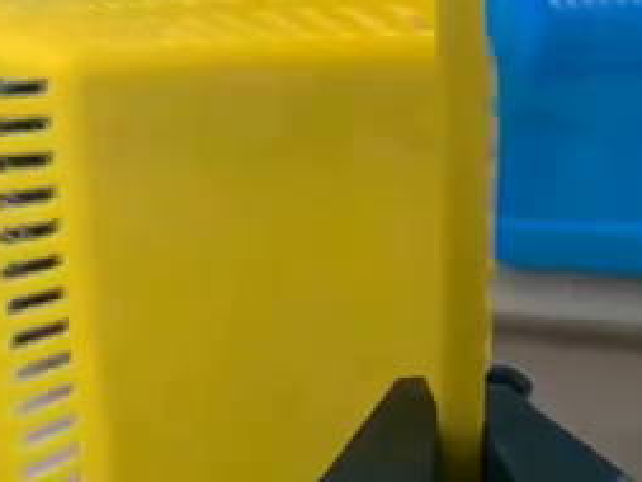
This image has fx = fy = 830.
How far is point x=584, y=64 from me, looking through this camera? Reply in plain English. Answer: Maybe 0.387 metres.
How far is point x=524, y=130 from me, looking through this camera? Reply in plain English. Answer: Maybe 0.386 metres.
How far is point x=211, y=72 from me, looking through this camera? Reply in plain English. Answer: Maybe 0.169 metres.
How far is point x=166, y=219 from me, looking through this camera? Reply in plain English. Answer: Maybe 0.177 metres.
How far is point x=556, y=34 from me, looking through this camera? Reply in plain English. Answer: Maybe 0.398 metres.
